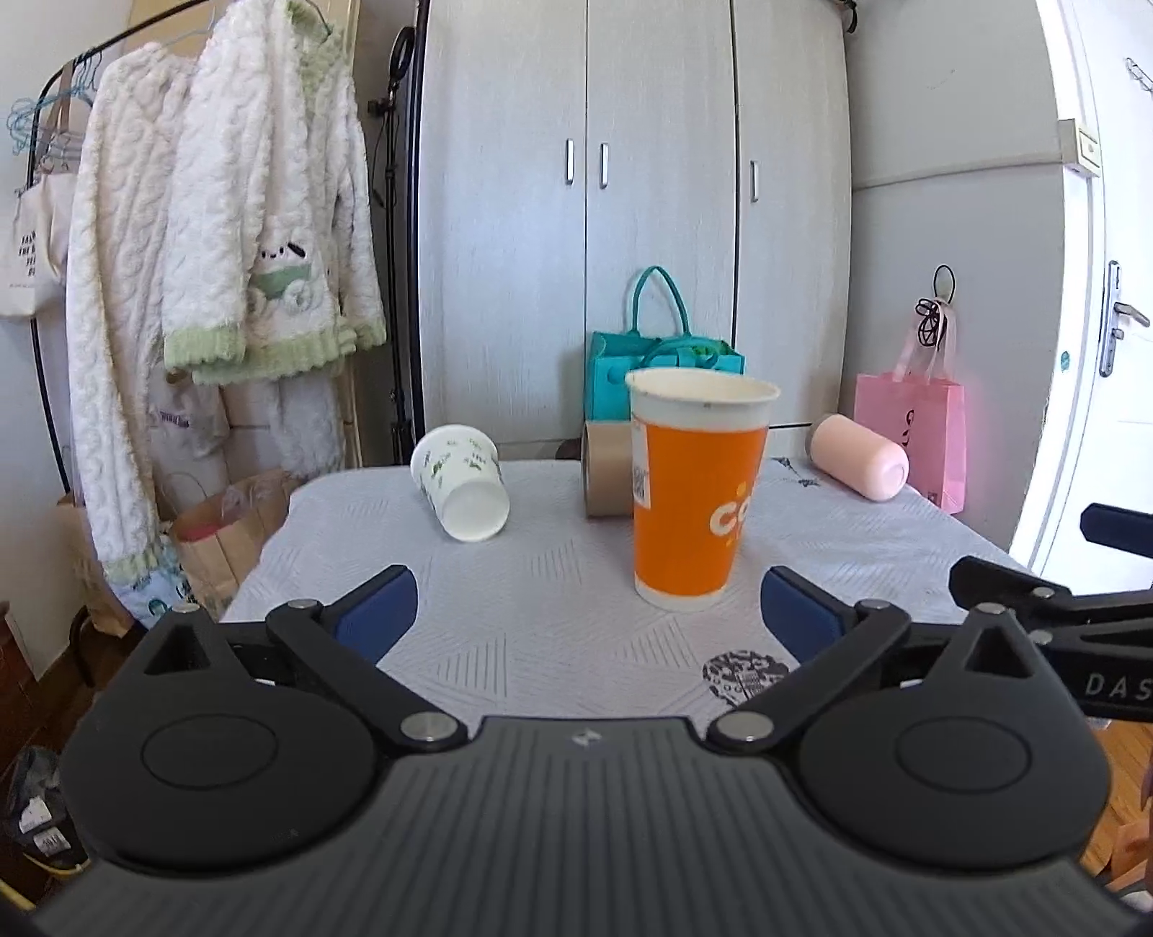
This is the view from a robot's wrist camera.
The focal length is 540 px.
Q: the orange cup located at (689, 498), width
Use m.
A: Roughly 0.069 m
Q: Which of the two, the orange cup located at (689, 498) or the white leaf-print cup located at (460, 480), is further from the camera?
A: The white leaf-print cup
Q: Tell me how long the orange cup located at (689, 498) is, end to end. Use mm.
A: Roughly 145 mm
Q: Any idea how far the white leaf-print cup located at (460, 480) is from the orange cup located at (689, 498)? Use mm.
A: Roughly 169 mm
